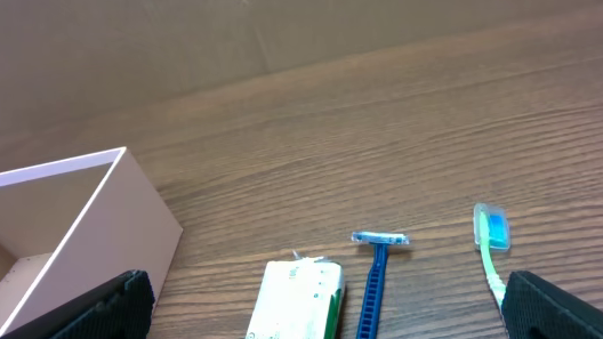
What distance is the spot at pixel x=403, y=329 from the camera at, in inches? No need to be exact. Maybe 9 in.
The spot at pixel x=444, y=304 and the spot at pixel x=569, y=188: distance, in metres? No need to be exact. 0.15 m or so.
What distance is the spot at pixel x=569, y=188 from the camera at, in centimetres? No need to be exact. 29 cm from the camera.
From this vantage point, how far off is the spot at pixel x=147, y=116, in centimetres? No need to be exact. Its depth is about 61 cm.
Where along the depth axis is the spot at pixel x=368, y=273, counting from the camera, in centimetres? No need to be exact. Somewhere near 28 cm.
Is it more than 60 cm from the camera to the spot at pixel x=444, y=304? no
